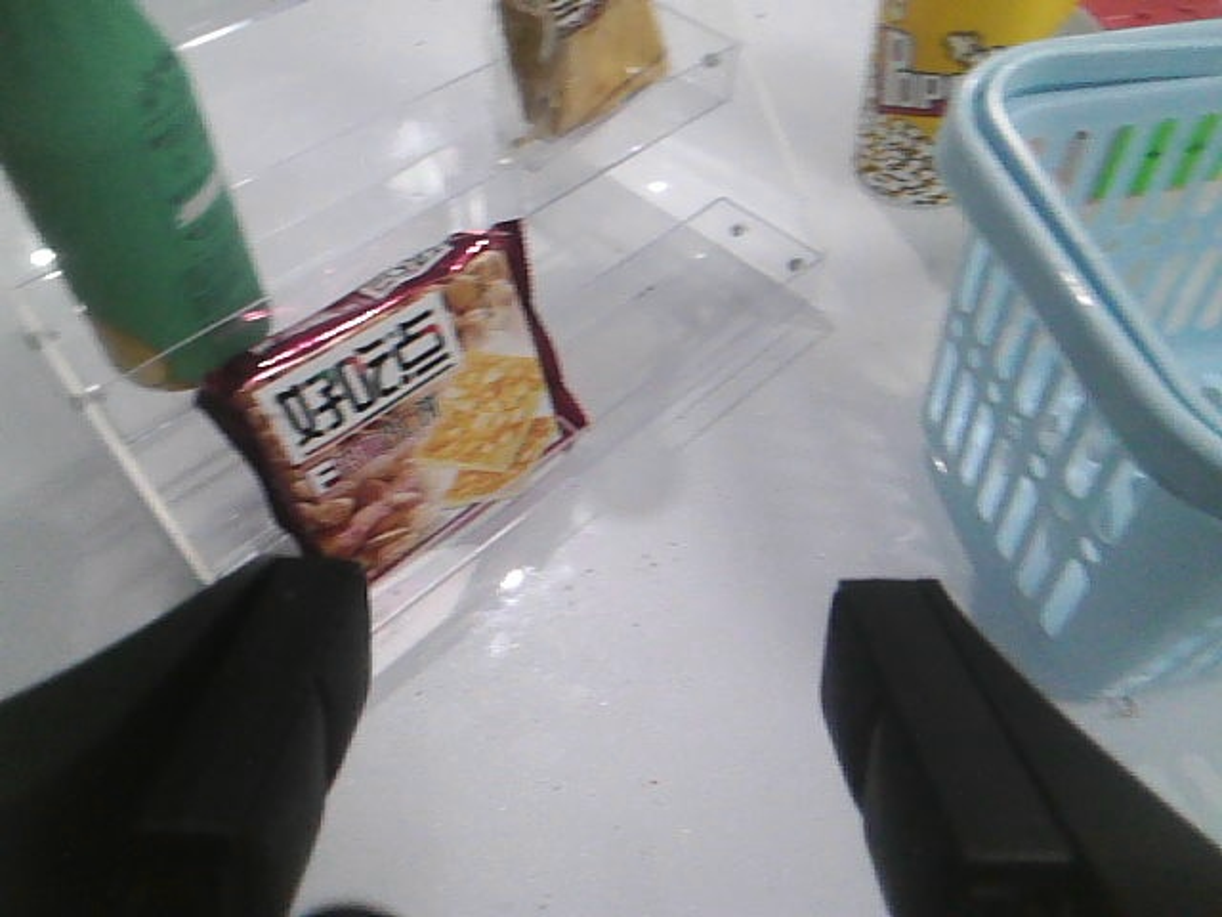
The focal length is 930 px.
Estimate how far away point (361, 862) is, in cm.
35.5
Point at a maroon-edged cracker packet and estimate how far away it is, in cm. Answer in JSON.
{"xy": [403, 423], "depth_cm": 38.4}
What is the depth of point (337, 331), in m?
0.359
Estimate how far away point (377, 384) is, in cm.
37.0
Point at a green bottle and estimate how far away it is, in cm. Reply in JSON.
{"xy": [125, 182], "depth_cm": 30.6}
